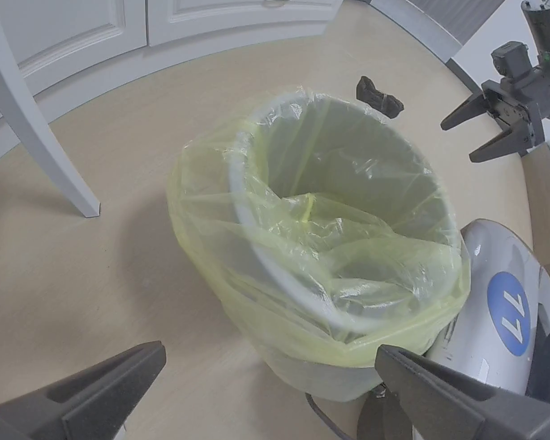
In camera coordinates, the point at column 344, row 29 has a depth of 101.8 cm.
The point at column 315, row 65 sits 71.6 cm from the camera.
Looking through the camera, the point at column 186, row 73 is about 51.6 cm away.
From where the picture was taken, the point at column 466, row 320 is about 17.2 cm away.
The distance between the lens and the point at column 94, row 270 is 28.9 cm.
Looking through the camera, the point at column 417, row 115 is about 82.1 cm away.
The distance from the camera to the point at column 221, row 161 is 14.4 cm.
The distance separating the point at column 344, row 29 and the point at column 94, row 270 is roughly 146.3 cm.
